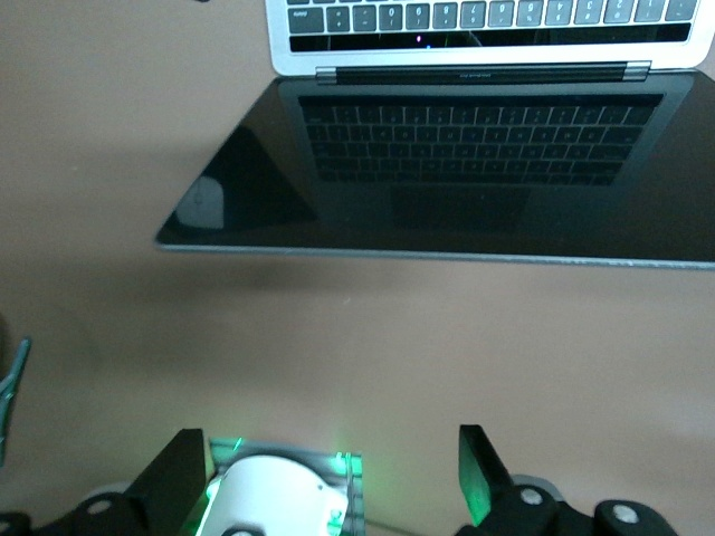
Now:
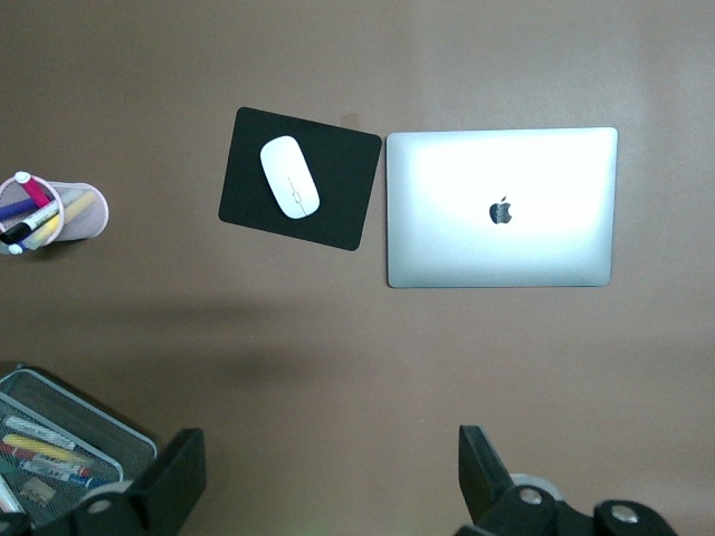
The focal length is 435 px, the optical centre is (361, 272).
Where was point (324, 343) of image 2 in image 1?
[185, 181]
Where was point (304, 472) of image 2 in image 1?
[193, 362]
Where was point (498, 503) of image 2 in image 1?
on the gripper
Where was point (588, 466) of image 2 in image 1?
[596, 371]
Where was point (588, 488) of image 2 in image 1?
[590, 399]
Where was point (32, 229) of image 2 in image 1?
out of view
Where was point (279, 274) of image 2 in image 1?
[87, 57]
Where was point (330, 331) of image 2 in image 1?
[190, 160]
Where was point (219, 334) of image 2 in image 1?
[25, 168]
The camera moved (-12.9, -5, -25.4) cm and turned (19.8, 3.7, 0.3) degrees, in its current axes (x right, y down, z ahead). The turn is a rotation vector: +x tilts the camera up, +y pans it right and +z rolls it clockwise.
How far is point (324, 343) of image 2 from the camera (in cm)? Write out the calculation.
Same point in image 1: (185, 181)
Lens distortion: small
Without the rotation = (185, 181) rotated by (-19.8, -3.7, -0.3) degrees = (153, 334)
Shift in x = 153 − 324 = -171 px
Pixels from centre = 153 − 361 = -208 px
Depth = (focal length × move right − pixels from centre × move ahead) / shift = (435 × (-12.9) − (-208) × (-25.4)) / (-171) = (-5611.5 − 5283.2) / (-171) = -10894.7 / (-171) = 63.7 cm
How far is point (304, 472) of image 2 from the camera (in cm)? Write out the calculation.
Same point in image 1: (193, 362)
Lens distortion: small
Without the rotation = (193, 362) rotated by (-19.8, -3.7, -0.3) degrees = (132, 546)
Shift in x = 132 − 304 = -172 px
Pixels from centre = 132 − 361 = -229 px
Depth = (focal length × move right − pixels from centre × move ahead) / shift = (435 × (-12.9) − (-229) × (-25.4)) / (-172) = (-5611.5 − 5816.6) / (-172) = -11428.1 / (-172) = 66.4 cm
